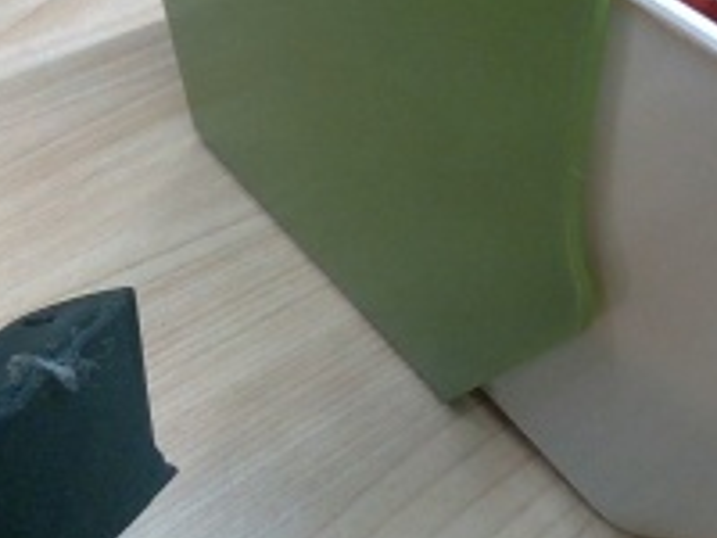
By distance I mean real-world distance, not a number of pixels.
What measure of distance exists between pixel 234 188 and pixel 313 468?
91 mm

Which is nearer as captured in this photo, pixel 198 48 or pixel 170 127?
pixel 198 48

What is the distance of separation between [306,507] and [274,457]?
14 millimetres

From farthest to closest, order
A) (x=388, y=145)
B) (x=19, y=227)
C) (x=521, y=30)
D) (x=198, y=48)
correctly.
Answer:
(x=19, y=227)
(x=198, y=48)
(x=388, y=145)
(x=521, y=30)

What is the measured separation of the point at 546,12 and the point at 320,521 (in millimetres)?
117

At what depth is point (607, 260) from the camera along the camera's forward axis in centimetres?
11.2

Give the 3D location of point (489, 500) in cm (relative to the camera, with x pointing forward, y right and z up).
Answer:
(16.8, 2.9, -5.1)

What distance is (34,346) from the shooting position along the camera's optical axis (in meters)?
0.080

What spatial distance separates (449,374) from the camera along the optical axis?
0.171 metres

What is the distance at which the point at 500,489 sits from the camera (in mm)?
169

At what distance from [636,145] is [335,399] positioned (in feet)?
0.381

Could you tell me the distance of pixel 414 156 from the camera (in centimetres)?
13.7

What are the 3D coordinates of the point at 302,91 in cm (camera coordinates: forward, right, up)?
(16.4, -1.1, 3.6)

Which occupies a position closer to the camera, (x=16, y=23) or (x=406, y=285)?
(x=406, y=285)

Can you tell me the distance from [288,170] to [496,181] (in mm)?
82

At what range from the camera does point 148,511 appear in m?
0.171

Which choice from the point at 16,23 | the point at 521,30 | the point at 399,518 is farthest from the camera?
the point at 16,23

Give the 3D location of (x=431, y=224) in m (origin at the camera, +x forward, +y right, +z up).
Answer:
(0.144, 0.014, 0.008)

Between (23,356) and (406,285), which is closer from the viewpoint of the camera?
(23,356)

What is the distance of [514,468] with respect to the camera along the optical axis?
0.172 meters

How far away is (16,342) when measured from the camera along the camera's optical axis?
81 mm

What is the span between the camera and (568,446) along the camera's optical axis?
0.156 meters

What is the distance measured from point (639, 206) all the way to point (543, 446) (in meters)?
0.091
